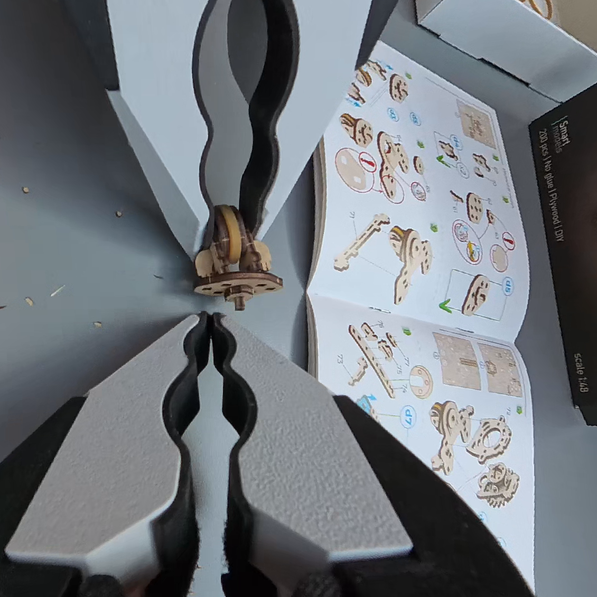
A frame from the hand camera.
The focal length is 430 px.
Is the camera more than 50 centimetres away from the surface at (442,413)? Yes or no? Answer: No
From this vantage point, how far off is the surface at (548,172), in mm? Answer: 321
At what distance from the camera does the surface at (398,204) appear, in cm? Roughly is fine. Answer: 22
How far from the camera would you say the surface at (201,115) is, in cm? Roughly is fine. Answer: 11
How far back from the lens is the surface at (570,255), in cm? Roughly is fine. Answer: 30
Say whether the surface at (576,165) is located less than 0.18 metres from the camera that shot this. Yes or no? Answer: No
